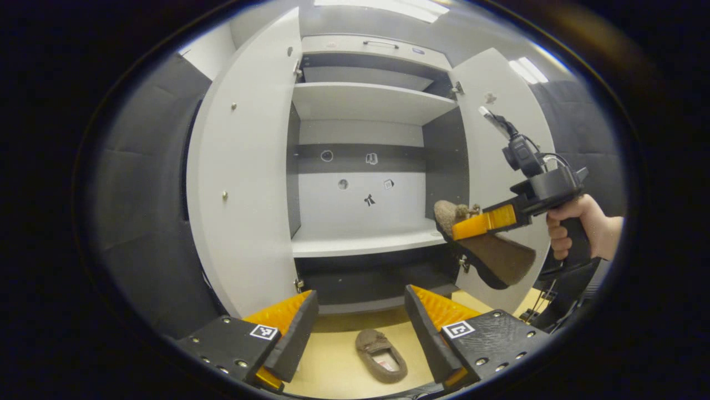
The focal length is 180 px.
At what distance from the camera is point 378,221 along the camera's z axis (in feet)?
1.981

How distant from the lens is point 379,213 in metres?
0.602

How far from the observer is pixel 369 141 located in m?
0.579

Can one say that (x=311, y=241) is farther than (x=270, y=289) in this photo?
Yes

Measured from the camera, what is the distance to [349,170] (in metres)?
0.579

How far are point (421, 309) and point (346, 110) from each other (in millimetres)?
576

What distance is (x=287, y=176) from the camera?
0.417m

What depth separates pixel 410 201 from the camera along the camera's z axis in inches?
24.14

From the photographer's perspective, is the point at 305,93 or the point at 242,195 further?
the point at 305,93

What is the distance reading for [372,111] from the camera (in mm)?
498

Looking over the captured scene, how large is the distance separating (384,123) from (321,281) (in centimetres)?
65.8

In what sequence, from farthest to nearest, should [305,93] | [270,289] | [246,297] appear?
1. [305,93]
2. [270,289]
3. [246,297]

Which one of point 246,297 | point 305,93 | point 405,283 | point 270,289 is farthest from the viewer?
point 405,283

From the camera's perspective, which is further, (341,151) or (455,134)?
(341,151)

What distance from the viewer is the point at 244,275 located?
0.131m

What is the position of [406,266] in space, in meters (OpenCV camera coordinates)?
(0.183, 0.269, 0.589)

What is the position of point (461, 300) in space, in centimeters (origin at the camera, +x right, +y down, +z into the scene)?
(37.4, 39.8, 45.3)

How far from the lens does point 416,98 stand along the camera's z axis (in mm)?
399

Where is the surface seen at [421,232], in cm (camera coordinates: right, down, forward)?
(17.1, 9.1, 43.6)

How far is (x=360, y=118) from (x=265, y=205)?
492 millimetres

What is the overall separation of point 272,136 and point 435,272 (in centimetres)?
63.0

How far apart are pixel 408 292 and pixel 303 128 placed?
1.998 ft

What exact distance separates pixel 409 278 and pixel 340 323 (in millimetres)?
279
